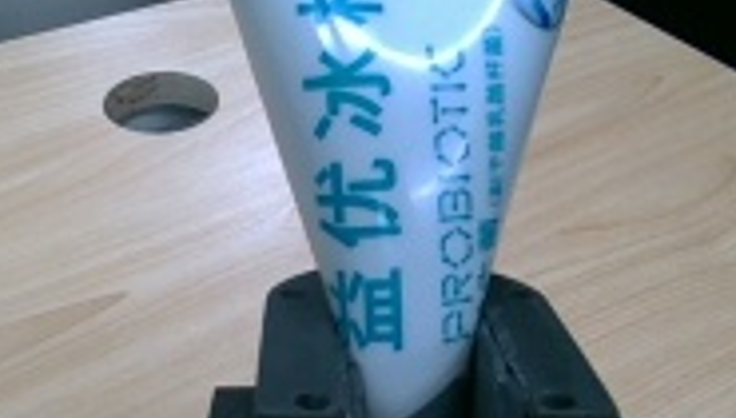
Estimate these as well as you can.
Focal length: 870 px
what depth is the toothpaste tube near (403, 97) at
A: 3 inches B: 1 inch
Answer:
A: 3 inches
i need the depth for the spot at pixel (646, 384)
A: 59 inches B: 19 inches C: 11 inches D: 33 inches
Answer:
C: 11 inches
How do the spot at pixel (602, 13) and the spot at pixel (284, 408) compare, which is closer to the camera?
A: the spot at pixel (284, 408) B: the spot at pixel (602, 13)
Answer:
A: the spot at pixel (284, 408)
